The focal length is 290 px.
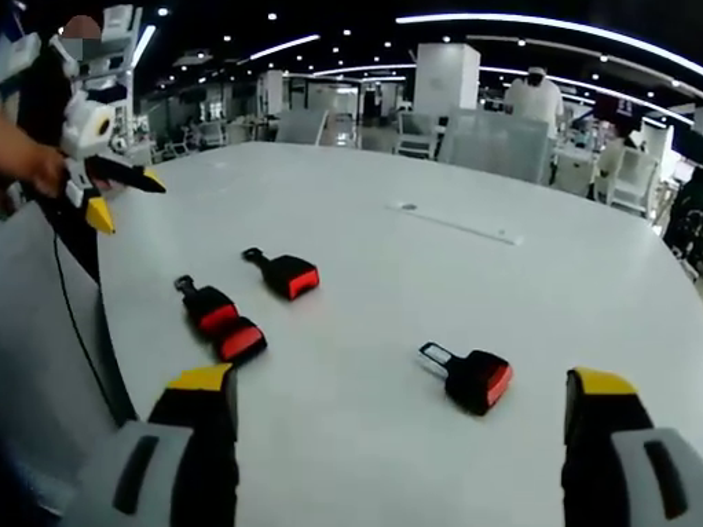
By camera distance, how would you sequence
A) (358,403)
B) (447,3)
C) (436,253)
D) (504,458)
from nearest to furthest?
(504,458) < (358,403) < (436,253) < (447,3)

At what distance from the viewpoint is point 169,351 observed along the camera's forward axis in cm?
25.8

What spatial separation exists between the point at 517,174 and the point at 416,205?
0.600 metres

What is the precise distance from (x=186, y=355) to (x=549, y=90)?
2.882 m

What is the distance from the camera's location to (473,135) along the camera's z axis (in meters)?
1.028

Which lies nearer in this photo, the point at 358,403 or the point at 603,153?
the point at 358,403

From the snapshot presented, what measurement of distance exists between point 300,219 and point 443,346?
385mm

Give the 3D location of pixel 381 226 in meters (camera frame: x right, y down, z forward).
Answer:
(0.056, -0.069, 0.533)

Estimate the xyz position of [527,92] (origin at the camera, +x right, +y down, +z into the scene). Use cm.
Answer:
(150.3, -149.6, 186.9)

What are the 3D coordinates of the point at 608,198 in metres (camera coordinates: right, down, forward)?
(2.192, -0.530, 1.720)

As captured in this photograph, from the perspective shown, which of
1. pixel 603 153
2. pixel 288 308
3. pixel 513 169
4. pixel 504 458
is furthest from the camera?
pixel 603 153

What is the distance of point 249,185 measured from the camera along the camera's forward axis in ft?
2.608

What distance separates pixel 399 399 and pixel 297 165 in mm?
960

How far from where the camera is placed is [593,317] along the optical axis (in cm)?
28.2

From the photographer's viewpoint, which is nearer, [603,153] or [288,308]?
[288,308]

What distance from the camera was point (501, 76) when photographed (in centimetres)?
484.0

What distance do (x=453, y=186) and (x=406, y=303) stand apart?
0.576m

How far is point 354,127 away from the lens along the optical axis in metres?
5.884

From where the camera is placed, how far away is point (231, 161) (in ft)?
3.861

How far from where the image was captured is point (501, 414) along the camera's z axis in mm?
196

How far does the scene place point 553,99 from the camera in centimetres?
177.2

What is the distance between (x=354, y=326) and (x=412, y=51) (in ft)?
21.912

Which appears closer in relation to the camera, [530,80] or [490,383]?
[490,383]
